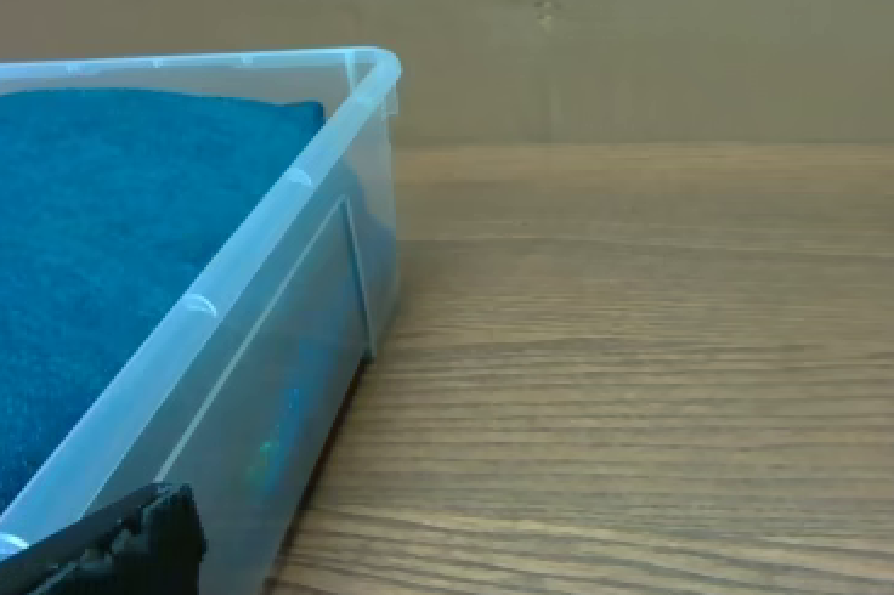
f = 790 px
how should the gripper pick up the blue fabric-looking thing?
Come in from above and pinch a bit of the soft material, keeping the jaws clear of the rim.
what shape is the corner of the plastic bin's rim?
rounded
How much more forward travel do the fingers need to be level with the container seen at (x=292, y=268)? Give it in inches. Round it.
7
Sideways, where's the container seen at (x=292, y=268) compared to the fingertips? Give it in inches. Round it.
left: 4
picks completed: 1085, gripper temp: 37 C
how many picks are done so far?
1085 picks
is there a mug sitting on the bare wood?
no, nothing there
